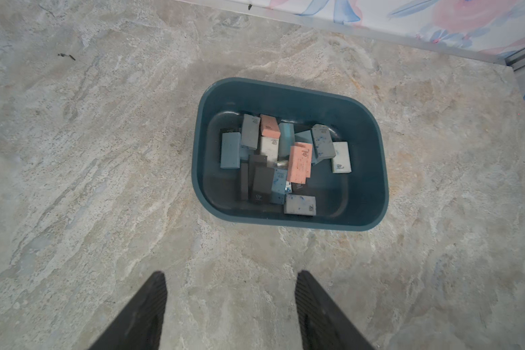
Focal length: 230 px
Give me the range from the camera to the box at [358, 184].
12.7in
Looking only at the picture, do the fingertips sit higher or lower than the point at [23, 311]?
Higher
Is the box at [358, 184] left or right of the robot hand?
Right
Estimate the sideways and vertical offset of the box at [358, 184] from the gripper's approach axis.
Right: 7.1in, then down: 3.8in
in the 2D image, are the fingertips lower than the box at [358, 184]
Yes
